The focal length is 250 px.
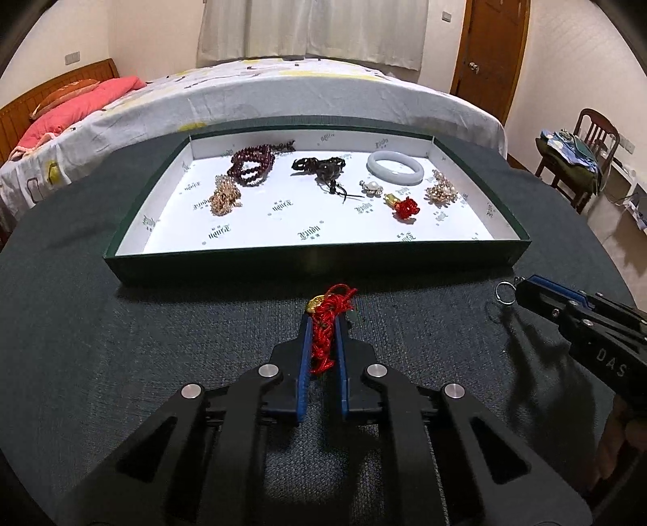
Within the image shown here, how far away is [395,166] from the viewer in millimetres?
281

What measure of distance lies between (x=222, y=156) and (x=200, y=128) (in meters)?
0.252

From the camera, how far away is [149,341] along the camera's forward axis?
4.72 inches

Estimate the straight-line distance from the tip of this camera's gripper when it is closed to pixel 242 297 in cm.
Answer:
5.4

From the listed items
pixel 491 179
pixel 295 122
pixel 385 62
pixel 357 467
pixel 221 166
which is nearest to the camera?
pixel 357 467

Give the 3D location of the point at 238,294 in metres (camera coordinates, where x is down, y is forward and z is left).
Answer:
(0.021, 0.150, 0.053)

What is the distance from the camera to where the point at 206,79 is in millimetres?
588

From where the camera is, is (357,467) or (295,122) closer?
(357,467)

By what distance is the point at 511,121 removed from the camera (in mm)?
1738

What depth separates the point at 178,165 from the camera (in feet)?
0.759

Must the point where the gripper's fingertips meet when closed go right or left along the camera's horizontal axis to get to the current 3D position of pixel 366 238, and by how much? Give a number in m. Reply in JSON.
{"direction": "right", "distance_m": 0.033}

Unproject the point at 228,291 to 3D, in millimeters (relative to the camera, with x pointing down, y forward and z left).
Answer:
(19, 150, 61)

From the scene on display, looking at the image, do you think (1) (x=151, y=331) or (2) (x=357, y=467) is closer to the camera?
(2) (x=357, y=467)

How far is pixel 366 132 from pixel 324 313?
25.1 cm

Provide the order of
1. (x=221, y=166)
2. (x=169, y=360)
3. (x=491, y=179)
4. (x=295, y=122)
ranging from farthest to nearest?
(x=295, y=122), (x=491, y=179), (x=221, y=166), (x=169, y=360)

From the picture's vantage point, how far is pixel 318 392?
11.5 centimetres

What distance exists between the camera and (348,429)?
102mm

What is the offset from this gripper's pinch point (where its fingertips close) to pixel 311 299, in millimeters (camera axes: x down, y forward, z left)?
(-13, 9, 7)

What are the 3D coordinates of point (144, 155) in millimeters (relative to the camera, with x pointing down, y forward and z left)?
(-187, 328, 318)

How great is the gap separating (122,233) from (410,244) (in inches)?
7.85

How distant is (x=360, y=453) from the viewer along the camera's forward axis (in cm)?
9.3

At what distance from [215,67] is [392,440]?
1.652m

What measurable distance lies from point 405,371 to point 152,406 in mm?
143

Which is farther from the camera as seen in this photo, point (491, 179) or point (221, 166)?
point (491, 179)

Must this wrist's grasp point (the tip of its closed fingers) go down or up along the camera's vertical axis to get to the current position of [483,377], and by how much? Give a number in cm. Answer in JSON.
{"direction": "down", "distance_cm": 3.7}

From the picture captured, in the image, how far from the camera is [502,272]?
17.8 cm

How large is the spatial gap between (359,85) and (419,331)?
0.521 m
